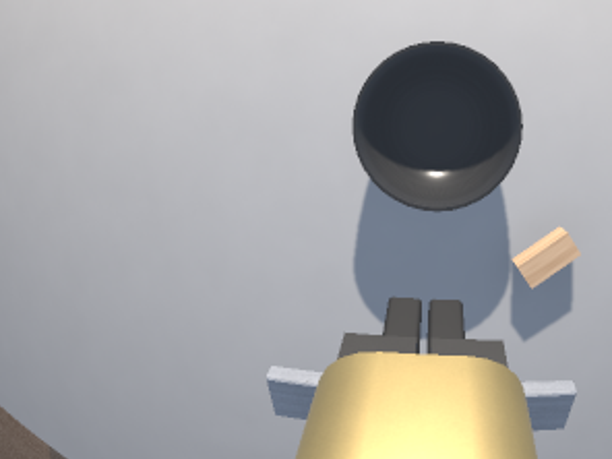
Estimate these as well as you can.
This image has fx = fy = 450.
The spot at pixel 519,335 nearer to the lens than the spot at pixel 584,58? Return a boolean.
False
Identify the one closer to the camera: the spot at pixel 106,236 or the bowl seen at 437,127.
The bowl seen at 437,127.
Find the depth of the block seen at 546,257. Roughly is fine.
~36 centimeters.
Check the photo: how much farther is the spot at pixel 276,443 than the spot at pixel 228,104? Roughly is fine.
~8 centimeters.
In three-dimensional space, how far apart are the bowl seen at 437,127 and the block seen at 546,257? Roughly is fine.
~15 centimeters.
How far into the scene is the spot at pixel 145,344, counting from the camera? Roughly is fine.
~52 centimeters.
